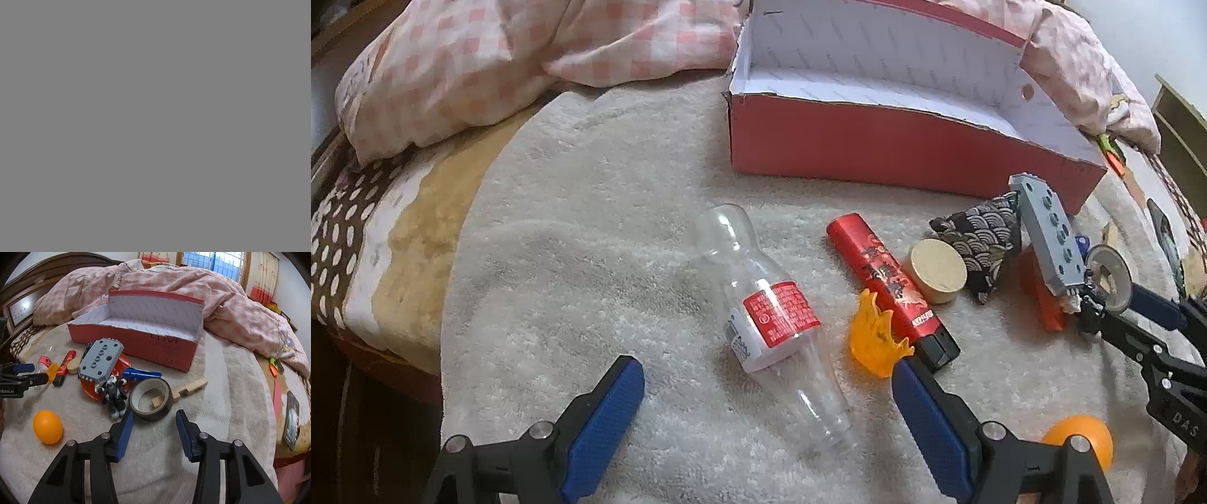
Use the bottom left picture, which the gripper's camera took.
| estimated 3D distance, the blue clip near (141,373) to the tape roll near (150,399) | 0.033 m |
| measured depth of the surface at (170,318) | 0.287 m |
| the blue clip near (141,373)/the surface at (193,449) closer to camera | the surface at (193,449) |
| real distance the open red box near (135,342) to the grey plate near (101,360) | 0.063 m |
